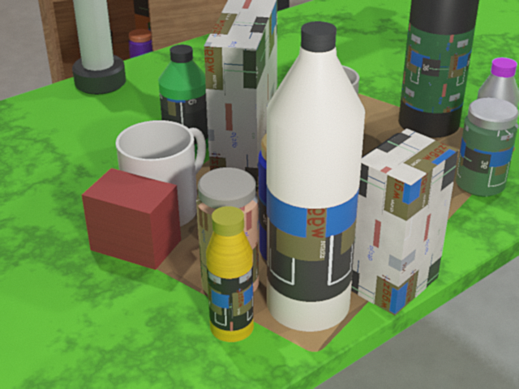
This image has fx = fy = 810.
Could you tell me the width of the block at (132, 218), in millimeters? 114
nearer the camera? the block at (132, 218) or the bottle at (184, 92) block
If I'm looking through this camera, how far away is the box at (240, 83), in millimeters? 944
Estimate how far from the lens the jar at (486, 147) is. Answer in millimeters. 971
